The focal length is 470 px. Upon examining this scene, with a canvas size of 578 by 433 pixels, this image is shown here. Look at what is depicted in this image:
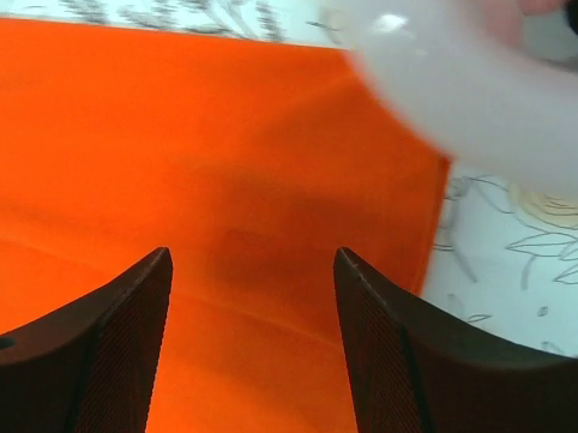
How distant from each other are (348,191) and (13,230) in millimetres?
158

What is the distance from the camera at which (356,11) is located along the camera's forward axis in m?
0.158

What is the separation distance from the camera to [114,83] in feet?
0.607

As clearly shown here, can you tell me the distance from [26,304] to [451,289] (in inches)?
7.45

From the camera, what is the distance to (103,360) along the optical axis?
0.084 m

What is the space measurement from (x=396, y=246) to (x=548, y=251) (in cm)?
4.7

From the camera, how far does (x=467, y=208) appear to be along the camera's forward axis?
6.31 inches

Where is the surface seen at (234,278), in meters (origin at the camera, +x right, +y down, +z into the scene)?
(-0.022, 0.024, 0.185)

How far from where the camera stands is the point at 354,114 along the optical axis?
0.162m

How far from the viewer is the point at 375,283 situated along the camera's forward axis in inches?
4.41

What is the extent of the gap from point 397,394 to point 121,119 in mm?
151

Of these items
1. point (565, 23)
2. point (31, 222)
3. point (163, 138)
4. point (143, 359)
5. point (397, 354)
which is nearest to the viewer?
point (397, 354)

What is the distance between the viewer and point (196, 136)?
179 millimetres

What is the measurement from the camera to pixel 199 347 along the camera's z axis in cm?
19.5

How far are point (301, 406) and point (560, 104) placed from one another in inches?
5.43

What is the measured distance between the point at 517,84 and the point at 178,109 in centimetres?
11.7

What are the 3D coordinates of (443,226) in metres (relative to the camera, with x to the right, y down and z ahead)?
(0.052, 0.003, 0.163)

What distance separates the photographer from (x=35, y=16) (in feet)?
0.631

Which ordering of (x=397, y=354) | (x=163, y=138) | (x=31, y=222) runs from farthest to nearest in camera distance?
(x=31, y=222) → (x=163, y=138) → (x=397, y=354)

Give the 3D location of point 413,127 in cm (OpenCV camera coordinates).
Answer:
(4.1, -2.9, 15.7)

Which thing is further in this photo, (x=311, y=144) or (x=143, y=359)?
(x=311, y=144)

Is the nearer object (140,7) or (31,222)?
(140,7)

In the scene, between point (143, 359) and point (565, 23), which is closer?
point (143, 359)
